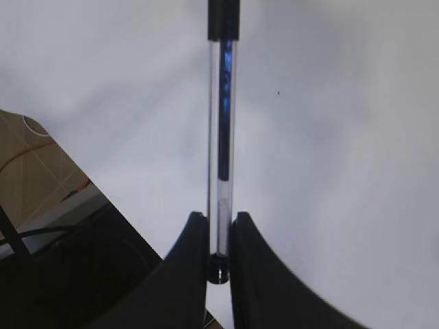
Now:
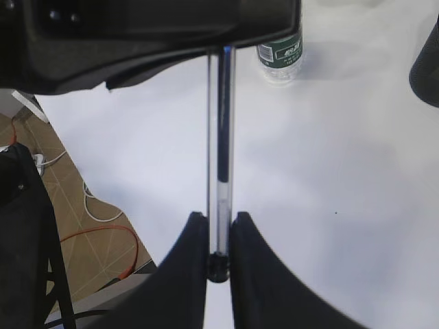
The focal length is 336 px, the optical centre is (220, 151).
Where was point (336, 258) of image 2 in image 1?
[281, 142]
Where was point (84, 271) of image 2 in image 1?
[40, 188]
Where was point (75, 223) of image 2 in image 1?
[19, 142]
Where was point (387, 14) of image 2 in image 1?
out of view
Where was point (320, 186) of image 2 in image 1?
[262, 66]
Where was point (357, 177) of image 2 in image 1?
[302, 50]
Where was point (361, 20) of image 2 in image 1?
out of view
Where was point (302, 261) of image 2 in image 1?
[246, 150]
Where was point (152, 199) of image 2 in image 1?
[70, 103]
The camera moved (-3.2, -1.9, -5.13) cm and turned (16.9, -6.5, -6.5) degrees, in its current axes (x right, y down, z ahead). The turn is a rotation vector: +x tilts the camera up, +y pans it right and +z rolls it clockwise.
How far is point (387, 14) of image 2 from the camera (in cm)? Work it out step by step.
In image 1: out of view, so can't triangulate
Depth by eye: about 47.1 cm
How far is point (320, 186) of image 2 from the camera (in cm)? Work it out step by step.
In image 1: (262, 66)
Lens distortion: small
Corrected for the turn = (262, 66) rotated by (-16.9, 6.5, 6.5) degrees = (304, 173)
Parallax in x = 304 - 320 = -16 px
Pixels from centre = 304 - 220 = 84 px
Depth = (focal length * move right - pixels from centre * move ahead) / parallax = (336 * (-3.2) - 84 * (-5.13)) / (-16) = (-1075.2 - (-430.92)) / (-16) = -644.28 / (-16) = 40.3 cm
